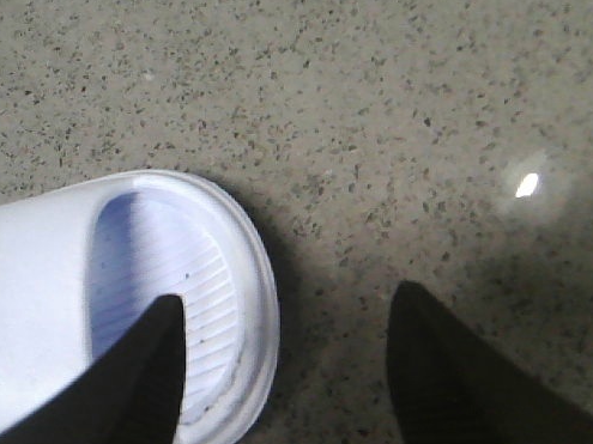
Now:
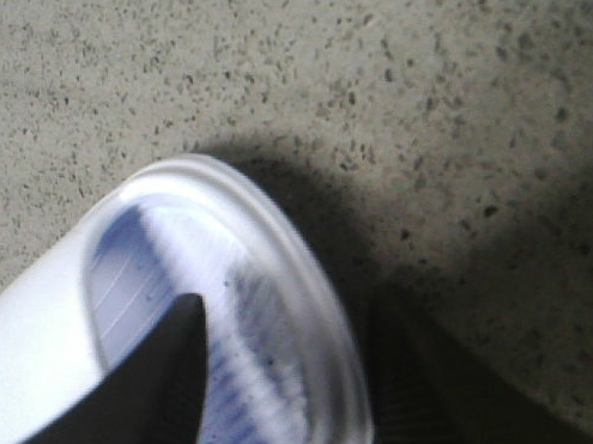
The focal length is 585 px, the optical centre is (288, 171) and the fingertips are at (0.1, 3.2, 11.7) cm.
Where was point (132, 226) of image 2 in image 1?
[120, 206]
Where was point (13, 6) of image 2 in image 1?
out of view
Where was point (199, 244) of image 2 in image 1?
[177, 239]
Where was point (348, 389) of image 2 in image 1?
[263, 368]
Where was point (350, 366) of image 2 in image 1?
[272, 354]
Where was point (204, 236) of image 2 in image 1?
[185, 234]
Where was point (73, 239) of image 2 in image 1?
[82, 193]
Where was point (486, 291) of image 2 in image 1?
[358, 346]
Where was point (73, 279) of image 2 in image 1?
[78, 220]
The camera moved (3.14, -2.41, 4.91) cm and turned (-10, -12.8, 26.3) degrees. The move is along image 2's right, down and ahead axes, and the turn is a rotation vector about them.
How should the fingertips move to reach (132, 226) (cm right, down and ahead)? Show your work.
In image 1: (120, 206)
Lens distortion: small
Without the rotation = (120, 206) rotated by (10, 12.8, -26.3) degrees = (260, 147)
Shift in x = 260 - 132 = 128 px
Pixels from centre = 260 - 288 = -28 px
Depth = (focal length × move right - pixels from centre × move ahead) / shift = (585 × 3.14 - (-28) × 4.91) / 128 = (1836.9 - (-137.48)) / 128 = 1974.38 / 128 = 15.4 cm
Right of the camera = (x - centre x) × depth / focal length = (132 - 288) × 15.4 / 585 = -4.1 cm
Down from the camera = (y - centre y) × depth / focal length = (226 - 171) × 15.4 / 585 = 1.4 cm
Offset = (right, down, depth) - fingertips = (-4.1, 1.4, 15.4) - (0.1, 3.2, 11.7) = (-4.2, -1.8, 3.7) cm
Between the fingers? no
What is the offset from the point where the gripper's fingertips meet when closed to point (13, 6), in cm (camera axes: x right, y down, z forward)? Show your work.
In image 1: out of view, so can't triangulate
Estimated depth ≈ 24.5 cm
Right of the camera = (x - centre x) × depth / focal length = (13 - 288) × 24.5 / 585 = -11.5 cm
Down from the camera = (y - centre y) × depth / focal length = (6 - 171) × 24.5 / 585 = -6.9 cm
Offset = (right, down, depth) - fingertips = (-11.5, -6.9, 24.5) - (0.1, 3.2, 11.7) = (-11.6, -10.1, 12.8) cm
Between the fingers? no
